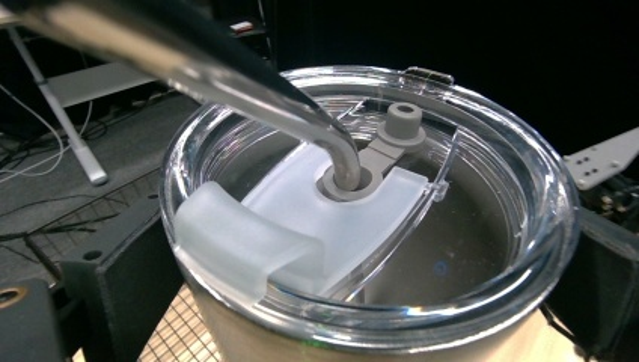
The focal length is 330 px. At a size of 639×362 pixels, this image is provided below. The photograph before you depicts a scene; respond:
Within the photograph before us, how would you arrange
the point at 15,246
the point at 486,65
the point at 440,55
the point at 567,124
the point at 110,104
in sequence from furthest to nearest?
1. the point at 110,104
2. the point at 15,246
3. the point at 440,55
4. the point at 486,65
5. the point at 567,124

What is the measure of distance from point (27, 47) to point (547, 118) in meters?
2.005

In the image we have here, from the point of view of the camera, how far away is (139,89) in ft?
6.966

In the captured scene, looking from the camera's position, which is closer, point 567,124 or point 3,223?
point 567,124

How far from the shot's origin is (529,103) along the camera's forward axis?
32.18 inches

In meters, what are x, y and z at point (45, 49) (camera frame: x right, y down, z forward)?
(-1.255, -0.607, 1.489)

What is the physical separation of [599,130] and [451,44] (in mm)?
430

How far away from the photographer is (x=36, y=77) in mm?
1449

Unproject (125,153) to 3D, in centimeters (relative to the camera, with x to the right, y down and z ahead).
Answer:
(-103.5, -15.1, 173.9)

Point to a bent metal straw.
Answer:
(247, 83)

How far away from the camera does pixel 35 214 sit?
138.7 cm

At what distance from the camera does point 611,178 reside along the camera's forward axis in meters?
0.341

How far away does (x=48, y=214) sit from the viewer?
1.386 metres

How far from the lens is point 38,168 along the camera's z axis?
1637 mm

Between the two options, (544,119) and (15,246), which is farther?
(15,246)

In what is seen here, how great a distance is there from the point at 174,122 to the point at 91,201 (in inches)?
28.41

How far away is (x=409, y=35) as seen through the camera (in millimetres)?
1050

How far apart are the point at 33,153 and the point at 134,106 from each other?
61.7 cm
